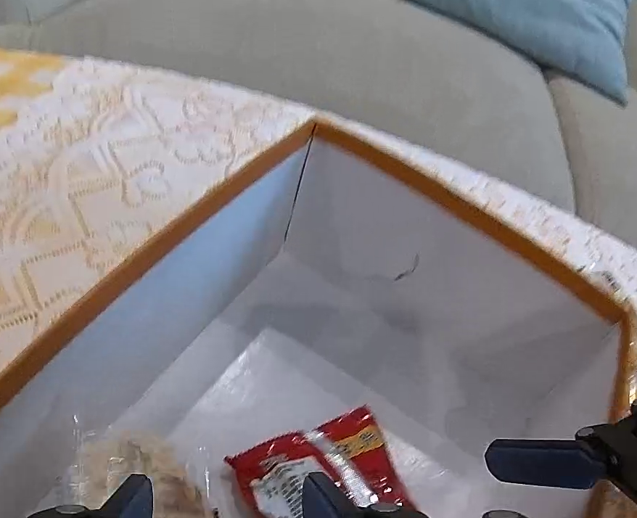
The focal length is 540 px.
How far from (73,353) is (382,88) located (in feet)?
1.676

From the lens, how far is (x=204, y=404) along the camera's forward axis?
28.3cm

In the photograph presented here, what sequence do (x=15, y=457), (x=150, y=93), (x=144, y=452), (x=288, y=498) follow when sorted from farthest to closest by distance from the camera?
1. (x=150, y=93)
2. (x=288, y=498)
3. (x=144, y=452)
4. (x=15, y=457)

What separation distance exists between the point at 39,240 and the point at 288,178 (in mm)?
174

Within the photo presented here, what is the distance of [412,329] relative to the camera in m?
0.350

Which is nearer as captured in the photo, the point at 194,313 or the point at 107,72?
the point at 194,313

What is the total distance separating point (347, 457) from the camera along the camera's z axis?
0.855 ft

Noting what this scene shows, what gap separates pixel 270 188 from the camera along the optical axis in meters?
0.293

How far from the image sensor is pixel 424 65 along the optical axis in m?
0.674

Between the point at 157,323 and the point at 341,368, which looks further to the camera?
the point at 341,368

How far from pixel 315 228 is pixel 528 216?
259 mm

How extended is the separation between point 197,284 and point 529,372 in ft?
0.685

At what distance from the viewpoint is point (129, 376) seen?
24.8cm

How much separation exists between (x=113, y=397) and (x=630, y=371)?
0.255 meters

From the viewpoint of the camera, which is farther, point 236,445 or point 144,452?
point 236,445

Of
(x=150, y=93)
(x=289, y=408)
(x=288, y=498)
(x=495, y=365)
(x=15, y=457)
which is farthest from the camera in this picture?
(x=150, y=93)

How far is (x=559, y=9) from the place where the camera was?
0.797 metres

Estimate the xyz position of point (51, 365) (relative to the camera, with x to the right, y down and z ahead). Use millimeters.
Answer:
(-95, 36, 175)

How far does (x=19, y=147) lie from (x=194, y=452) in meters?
0.301

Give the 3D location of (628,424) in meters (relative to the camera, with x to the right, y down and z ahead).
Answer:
(0.115, 0.052, 0.166)

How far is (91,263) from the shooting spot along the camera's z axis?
33.0 cm

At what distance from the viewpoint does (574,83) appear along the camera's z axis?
2.679ft

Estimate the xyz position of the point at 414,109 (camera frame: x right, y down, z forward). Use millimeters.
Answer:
(112, -170, 594)
